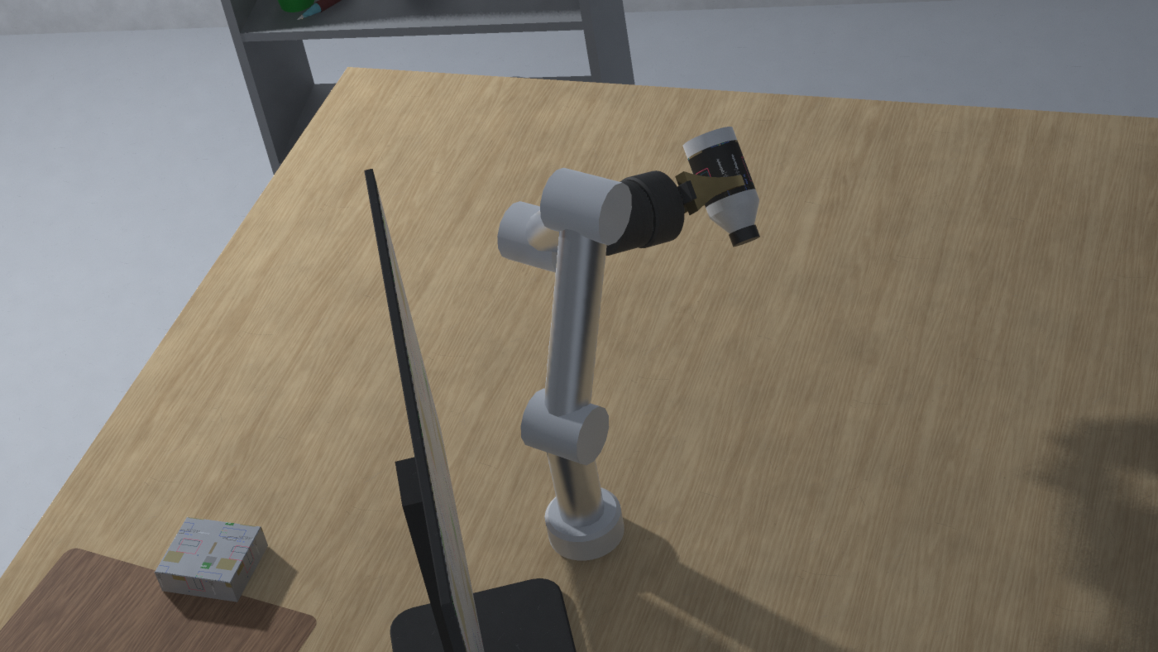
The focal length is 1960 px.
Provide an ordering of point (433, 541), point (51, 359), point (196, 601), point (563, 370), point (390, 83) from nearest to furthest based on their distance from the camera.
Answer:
point (433, 541) < point (563, 370) < point (196, 601) < point (390, 83) < point (51, 359)

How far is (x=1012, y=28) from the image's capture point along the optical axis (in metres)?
4.04

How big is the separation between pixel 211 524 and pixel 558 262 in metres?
0.49

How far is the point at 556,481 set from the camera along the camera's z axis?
1.89m

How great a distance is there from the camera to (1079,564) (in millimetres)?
1839

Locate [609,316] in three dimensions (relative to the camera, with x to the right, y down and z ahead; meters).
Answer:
(0.034, -0.011, 2.204)

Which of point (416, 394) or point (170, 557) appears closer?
point (416, 394)

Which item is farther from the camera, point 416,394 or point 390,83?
point 390,83

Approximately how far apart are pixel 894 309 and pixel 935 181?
232 mm

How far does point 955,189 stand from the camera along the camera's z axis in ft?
7.50

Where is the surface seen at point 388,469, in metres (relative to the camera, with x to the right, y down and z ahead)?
(-0.201, 0.152, 2.068)

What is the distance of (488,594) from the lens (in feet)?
6.24

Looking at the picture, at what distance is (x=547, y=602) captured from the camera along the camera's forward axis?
1884mm

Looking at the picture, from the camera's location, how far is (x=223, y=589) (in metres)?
1.95

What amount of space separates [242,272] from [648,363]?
54.1 centimetres

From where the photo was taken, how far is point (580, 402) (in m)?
1.83

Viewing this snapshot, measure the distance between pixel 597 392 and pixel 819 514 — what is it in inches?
11.94
